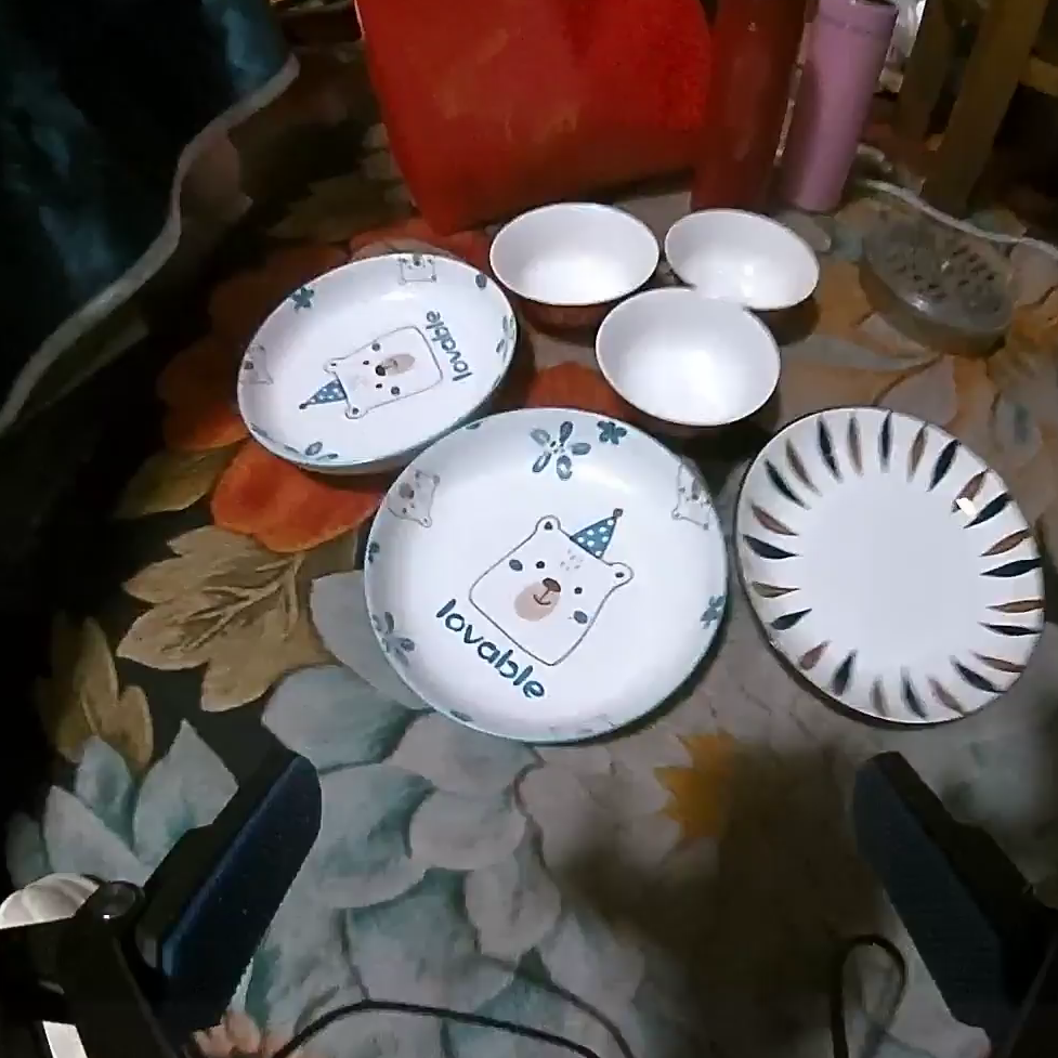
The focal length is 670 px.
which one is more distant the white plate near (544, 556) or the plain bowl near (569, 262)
The plain bowl sits farther back.

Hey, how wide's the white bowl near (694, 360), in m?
Around 0.112 meters across.

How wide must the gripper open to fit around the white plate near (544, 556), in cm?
I'd put it at 18.6 centimeters.

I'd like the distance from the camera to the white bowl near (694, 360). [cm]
Its depth is about 41.0 centimeters.

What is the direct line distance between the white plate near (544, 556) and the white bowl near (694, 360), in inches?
Straight line: 6.4 inches.

